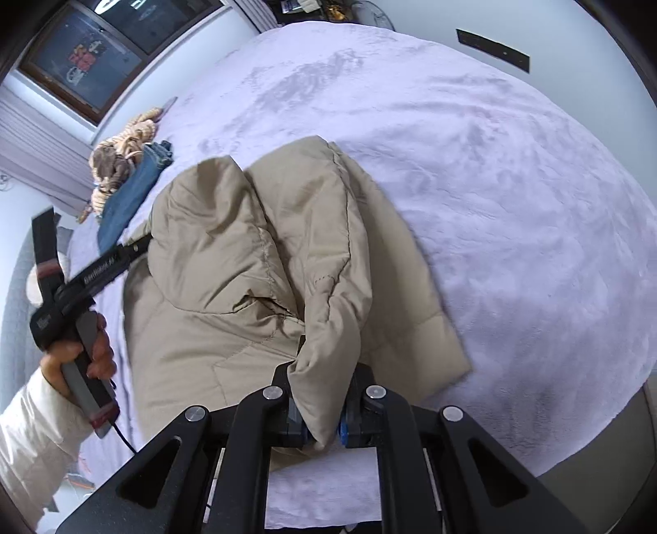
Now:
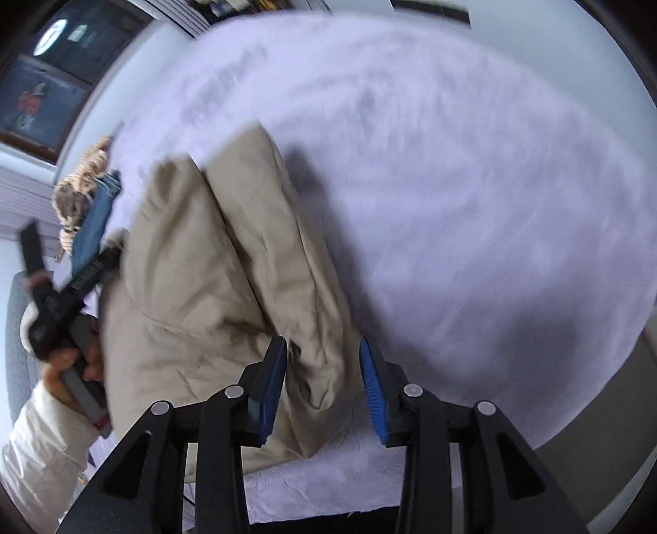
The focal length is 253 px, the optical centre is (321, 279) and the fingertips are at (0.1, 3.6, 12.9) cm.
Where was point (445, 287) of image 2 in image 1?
[541, 301]
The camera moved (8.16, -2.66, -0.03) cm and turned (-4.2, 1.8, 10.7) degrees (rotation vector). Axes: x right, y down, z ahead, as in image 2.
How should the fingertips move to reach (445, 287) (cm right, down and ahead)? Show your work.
Same point in image 1: (541, 301)
Lens distortion: too large to triangulate
Depth ~ 13.7 cm
Right of the camera ~ 7.4 cm
Down from the camera ~ 0.4 cm
Offset = (right, down, depth) - fingertips = (7.4, 0.4, 13.7) - (0.1, 3.6, 12.9) = (7.3, -3.2, 0.8) cm
If I closed now, would that point be between the fingertips? no
